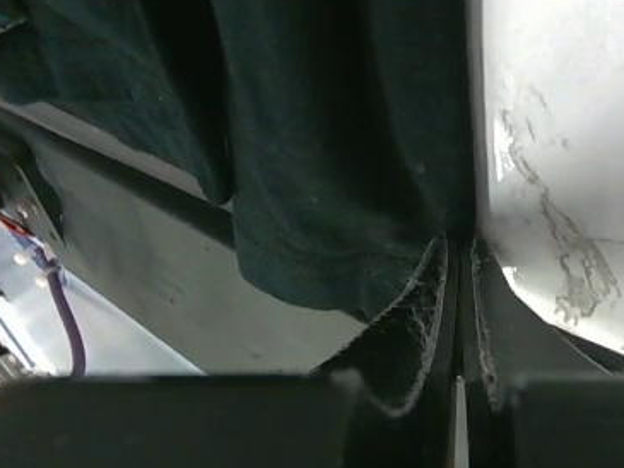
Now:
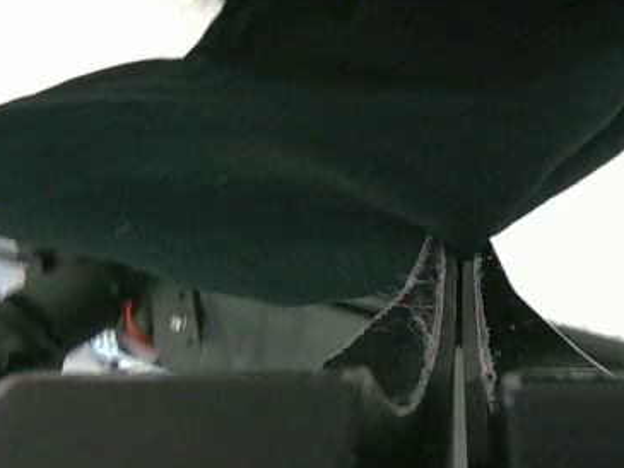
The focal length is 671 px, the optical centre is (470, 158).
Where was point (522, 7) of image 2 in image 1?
out of view
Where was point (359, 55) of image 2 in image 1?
out of view
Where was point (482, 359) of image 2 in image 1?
on the gripper
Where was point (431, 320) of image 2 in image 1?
on the gripper
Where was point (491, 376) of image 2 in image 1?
on the gripper
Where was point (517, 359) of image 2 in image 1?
on the gripper
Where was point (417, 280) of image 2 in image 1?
on the gripper
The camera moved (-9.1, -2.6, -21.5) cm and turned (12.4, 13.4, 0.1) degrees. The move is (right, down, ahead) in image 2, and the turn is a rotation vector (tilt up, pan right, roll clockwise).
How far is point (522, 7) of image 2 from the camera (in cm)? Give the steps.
Match in image 1: out of view, so can't triangulate
Estimated depth ≈ 29.8 cm
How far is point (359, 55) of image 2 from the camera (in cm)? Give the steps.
Match in image 1: out of view, so can't triangulate
Estimated depth ≈ 30.2 cm
